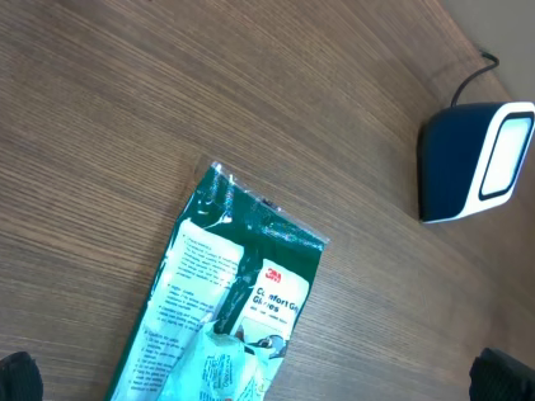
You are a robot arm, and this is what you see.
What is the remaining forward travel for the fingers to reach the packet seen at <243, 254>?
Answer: 0.196 metres
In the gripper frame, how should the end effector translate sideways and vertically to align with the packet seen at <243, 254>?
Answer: left: 0.009 metres, down: 0.079 metres
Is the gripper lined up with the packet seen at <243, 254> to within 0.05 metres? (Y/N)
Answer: N
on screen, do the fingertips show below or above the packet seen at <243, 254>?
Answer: below
